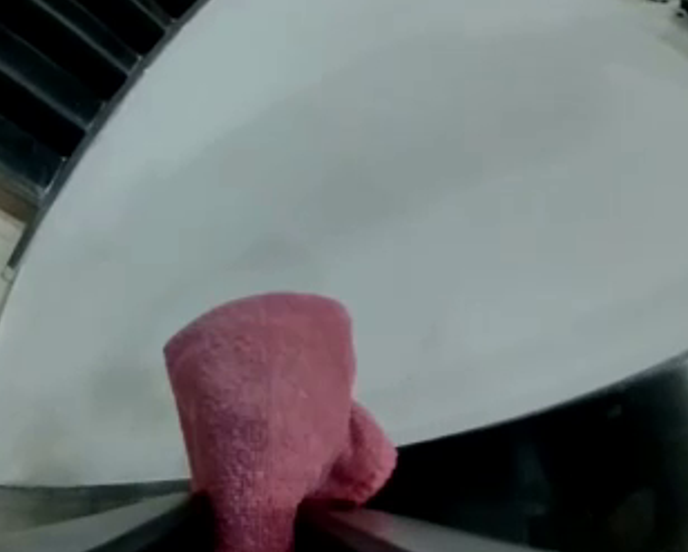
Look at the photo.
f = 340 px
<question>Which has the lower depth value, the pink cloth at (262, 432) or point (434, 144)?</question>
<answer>the pink cloth at (262, 432)</answer>
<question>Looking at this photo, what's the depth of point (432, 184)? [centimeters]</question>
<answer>approx. 20.2 cm</answer>
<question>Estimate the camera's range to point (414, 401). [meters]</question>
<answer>approx. 0.147 m</answer>
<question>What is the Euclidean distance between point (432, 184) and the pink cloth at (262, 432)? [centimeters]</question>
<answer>approx. 16.8 cm</answer>
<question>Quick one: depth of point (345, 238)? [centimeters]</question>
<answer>approx. 21.0 cm</answer>
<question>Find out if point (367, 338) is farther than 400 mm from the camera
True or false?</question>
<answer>false</answer>
